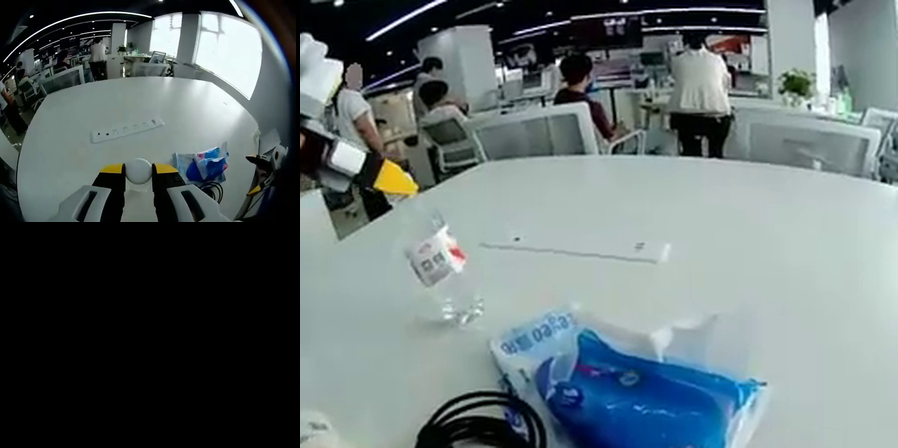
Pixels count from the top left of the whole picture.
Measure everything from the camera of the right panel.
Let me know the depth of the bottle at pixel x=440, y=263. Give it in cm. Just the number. 35
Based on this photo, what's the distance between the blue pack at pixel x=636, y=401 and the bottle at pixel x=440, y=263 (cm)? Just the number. 24
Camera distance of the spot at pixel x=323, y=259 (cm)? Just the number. 67
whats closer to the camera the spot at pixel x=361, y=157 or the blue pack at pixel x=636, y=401 blue pack at pixel x=636, y=401
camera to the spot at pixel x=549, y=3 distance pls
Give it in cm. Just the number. 489
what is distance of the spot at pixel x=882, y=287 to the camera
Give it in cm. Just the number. 39
